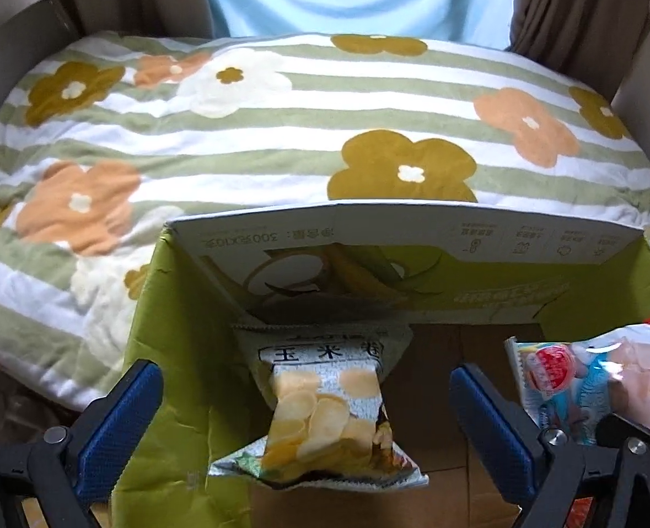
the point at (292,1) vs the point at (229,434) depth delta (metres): 0.68
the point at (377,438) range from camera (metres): 0.14
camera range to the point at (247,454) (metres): 0.14
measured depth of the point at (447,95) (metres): 0.67
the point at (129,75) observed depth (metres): 0.70
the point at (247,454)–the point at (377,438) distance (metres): 0.06
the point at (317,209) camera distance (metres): 0.15
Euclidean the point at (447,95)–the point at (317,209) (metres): 0.70
